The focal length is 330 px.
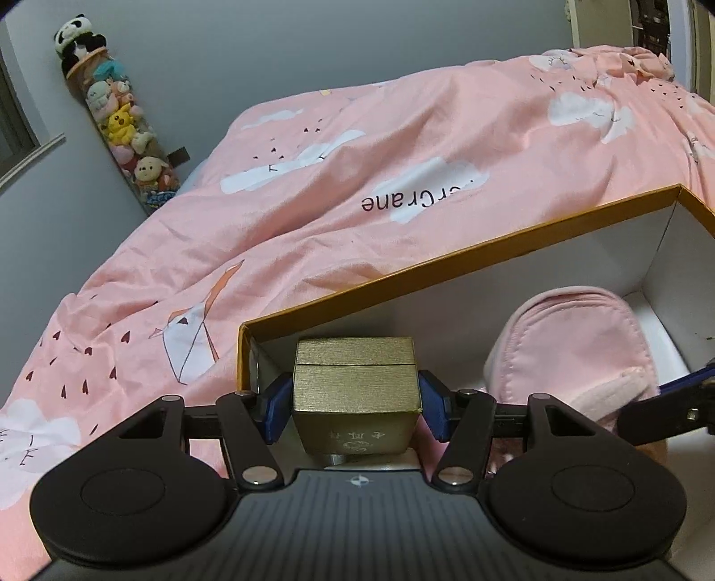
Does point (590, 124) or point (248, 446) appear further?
point (590, 124)

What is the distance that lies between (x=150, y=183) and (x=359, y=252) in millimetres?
1506

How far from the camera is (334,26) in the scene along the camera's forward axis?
40.20 inches

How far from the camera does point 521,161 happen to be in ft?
0.974

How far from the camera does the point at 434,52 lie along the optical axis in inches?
44.33

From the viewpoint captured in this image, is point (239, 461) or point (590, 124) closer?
point (239, 461)

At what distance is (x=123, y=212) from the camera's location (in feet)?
4.098

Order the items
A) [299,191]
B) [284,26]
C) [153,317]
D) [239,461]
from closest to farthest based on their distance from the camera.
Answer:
[239,461]
[153,317]
[299,191]
[284,26]

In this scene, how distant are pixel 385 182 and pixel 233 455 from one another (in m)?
0.304

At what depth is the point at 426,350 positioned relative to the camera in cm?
17.8

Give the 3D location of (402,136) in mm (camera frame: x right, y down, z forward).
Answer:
(45, -181, 334)

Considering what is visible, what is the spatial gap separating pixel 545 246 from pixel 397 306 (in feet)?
0.260

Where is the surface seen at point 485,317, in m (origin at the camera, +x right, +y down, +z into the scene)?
(0.065, 0.009, 0.168)

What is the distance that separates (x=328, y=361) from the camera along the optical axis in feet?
0.431

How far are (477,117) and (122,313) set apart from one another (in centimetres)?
44.2

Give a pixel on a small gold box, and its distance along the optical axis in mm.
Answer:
(355, 385), 124 mm

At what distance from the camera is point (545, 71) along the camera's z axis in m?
0.490

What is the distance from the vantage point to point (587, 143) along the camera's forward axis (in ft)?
1.000

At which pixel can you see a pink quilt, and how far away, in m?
(358, 148), 0.328 m

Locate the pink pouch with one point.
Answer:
(577, 344)
